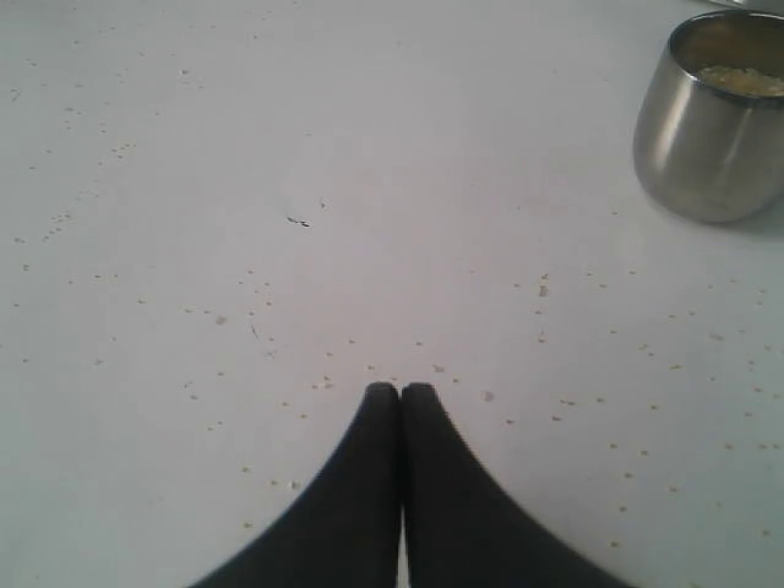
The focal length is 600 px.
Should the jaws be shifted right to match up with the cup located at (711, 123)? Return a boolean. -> true
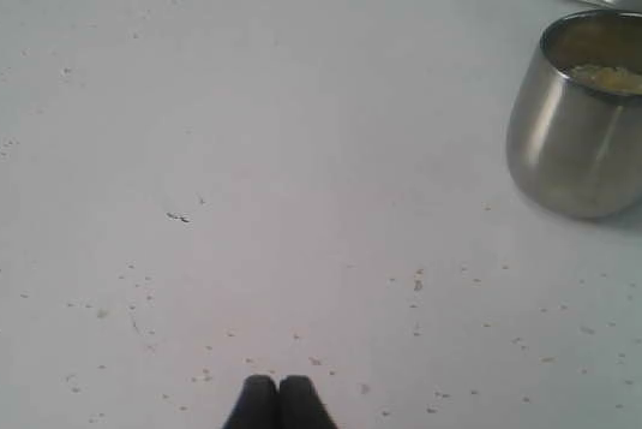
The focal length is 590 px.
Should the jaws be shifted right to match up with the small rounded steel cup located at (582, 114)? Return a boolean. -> true
